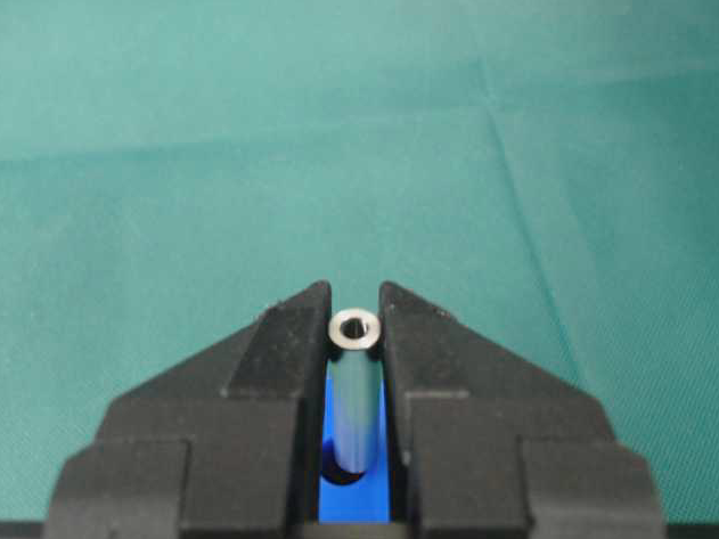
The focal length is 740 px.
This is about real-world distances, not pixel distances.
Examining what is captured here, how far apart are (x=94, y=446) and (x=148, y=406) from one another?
11 millimetres

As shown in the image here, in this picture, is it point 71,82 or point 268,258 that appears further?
point 71,82

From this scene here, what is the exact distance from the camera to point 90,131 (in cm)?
31.4

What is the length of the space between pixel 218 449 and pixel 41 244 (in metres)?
0.23

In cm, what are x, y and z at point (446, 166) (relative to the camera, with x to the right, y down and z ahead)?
(3.5, -4.2, 30.2)

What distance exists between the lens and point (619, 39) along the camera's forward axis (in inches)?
13.56

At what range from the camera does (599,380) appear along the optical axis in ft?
0.82

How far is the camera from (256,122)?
0.32 m

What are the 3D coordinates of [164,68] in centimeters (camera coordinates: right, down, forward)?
(-8.8, -9.0, 33.5)

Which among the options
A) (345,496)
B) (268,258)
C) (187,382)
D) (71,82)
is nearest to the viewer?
(187,382)

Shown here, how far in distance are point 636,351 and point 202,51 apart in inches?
8.96

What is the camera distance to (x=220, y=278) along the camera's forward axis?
27.3 centimetres

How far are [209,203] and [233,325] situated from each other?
0.06m

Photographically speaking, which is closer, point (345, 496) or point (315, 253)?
point (345, 496)

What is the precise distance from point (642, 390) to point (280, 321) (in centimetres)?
16.7

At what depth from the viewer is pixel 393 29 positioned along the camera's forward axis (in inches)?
13.75

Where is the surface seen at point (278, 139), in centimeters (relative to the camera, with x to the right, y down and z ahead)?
(-3.4, -5.4, 31.1)

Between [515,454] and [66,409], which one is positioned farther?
[66,409]

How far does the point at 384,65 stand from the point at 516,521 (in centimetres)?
28.4

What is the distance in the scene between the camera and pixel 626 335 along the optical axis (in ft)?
0.85

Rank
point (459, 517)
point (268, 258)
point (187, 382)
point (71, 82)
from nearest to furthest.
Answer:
point (459, 517) → point (187, 382) → point (268, 258) → point (71, 82)

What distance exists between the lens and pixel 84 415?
244mm

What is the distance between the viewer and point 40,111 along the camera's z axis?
0.32 metres
